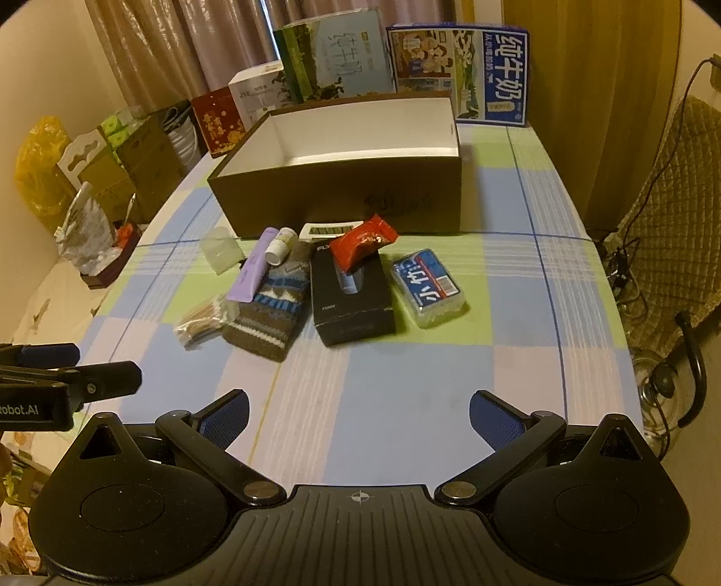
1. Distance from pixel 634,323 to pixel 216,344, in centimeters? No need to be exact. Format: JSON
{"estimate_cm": 88}
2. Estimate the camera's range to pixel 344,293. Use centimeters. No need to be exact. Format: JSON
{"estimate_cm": 34}
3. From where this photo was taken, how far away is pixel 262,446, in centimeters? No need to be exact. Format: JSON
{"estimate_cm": 30}
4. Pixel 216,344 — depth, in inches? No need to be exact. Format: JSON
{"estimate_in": 15}
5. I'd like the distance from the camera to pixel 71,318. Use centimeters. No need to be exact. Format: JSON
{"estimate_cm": 93}
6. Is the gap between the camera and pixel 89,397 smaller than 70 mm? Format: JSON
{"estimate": false}
